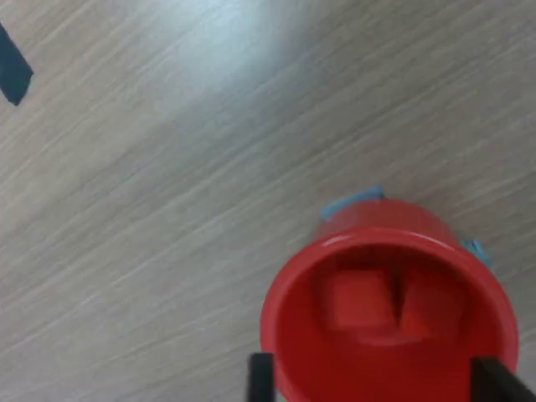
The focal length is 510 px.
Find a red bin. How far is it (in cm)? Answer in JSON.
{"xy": [285, 336], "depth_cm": 21.4}
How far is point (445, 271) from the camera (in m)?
0.25
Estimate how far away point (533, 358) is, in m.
0.26
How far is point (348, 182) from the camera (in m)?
0.26
